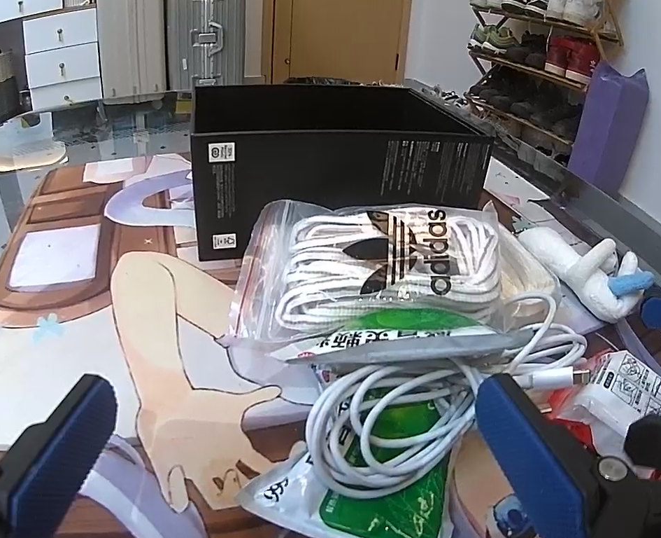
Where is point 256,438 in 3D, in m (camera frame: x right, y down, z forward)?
(-0.026, 0.063, 0.149)

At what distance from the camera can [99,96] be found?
1589mm

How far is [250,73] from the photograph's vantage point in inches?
88.65

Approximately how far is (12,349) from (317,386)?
0.14 metres

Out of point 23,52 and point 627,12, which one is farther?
point 23,52

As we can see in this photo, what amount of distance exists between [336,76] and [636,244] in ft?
7.95

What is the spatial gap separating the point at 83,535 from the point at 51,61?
6.431 ft

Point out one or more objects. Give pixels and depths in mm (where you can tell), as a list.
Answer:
- green-and-white packet [370,508]: 120 mm
- red-edged white pack [614,388]: 147 mm
- white plush toy [587,269]: 222 mm
- shoe rack [538,24]: 1374 mm
- coiled white cable [398,417]
- open black box [336,164]: 216 mm

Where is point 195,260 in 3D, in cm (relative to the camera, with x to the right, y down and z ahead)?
(-7.5, -0.4, 23.3)

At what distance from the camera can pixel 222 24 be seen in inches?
62.42

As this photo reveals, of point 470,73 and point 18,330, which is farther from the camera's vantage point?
point 470,73

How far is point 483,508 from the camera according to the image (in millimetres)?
130

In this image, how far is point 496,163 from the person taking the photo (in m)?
0.42

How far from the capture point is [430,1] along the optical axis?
215.7cm

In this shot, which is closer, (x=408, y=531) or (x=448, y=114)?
(x=408, y=531)

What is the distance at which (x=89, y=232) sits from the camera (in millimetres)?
244

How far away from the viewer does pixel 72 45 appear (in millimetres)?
1399

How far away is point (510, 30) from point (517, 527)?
196.7 centimetres
